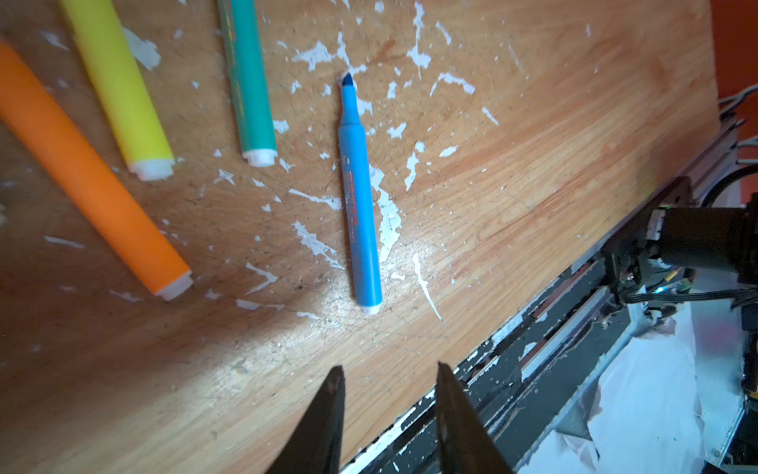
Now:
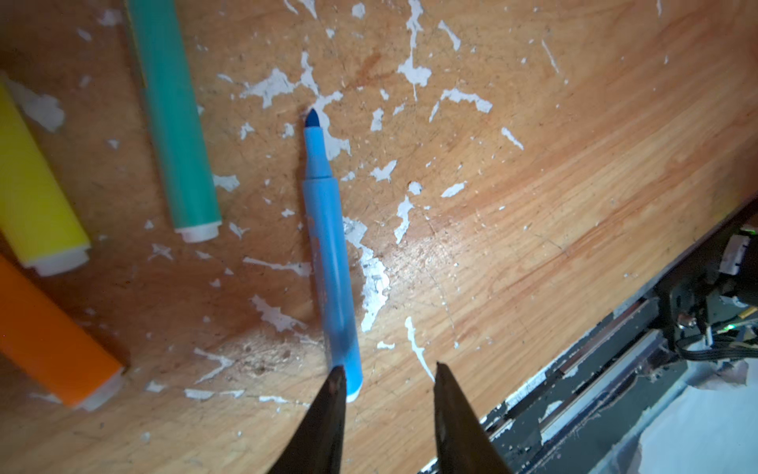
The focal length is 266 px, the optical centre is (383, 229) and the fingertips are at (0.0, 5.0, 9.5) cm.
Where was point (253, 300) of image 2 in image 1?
[295, 226]
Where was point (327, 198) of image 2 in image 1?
[358, 141]
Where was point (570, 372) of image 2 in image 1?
[541, 317]
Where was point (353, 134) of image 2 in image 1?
[374, 99]
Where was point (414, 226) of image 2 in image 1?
[419, 177]
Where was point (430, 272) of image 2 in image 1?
[432, 217]
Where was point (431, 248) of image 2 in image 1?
[432, 197]
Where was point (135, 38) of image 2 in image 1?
[224, 6]
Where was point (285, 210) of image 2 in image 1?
[323, 153]
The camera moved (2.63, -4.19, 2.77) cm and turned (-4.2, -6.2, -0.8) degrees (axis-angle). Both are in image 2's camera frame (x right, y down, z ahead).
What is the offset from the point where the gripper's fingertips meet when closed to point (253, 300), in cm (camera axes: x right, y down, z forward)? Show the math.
In image 1: (295, 226)
Lens distortion: small
Without the rotation = (295, 226) rotated by (4.2, 6.2, 0.8) degrees = (326, 206)
Parallax in y = 206 − 300 = -94 px
Pixels from centre = 206 − 229 = -23 px
Depth = (focal length × move down − pixels from centre × move ahead) / parallax = (266 × (-4.19) − (-23) × 2.77) / (-94) = (-1114.54 − (-63.71)) / (-94) = -1050.83 / (-94) = 11.2 cm
Right of the camera ≈ -5.5 cm
Down from the camera ≈ 2.8 cm
Offset = (right, down, depth) − fingertips = (-5.5, 2.8, 11.2) − (0.0, 5.0, 9.5) = (-5.5, -2.2, 1.7) cm
Is that point where the fingertips would close? no
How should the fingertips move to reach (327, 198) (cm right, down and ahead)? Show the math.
In image 1: (358, 141)
Lens distortion: small
Without the rotation = (358, 141) rotated by (4.2, 6.2, 0.8) degrees = (388, 119)
Parallax in y = 119 − 198 = -79 px
Pixels from centre = 119 − 229 = -110 px
Depth = (focal length × move down − pixels from centre × move ahead) / parallax = (266 × (-4.19) − (-110) × 2.77) / (-79) = (-1114.54 − (-304.7)) / (-79) = -809.84 / (-79) = 10.3 cm
Right of the camera = (x − centre x) × depth / focal length = (327 − 383) × 10.3 / 266 = -2.2 cm
Down from the camera = (y − centre y) × depth / focal length = (198 − 229) × 10.3 / 266 = -1.2 cm
Offset = (right, down, depth) − fingertips = (-2.2, -1.2, 10.3) − (0.0, 5.0, 9.5) = (-2.2, -6.2, 0.8) cm
Is that point where the fingertips would close? no
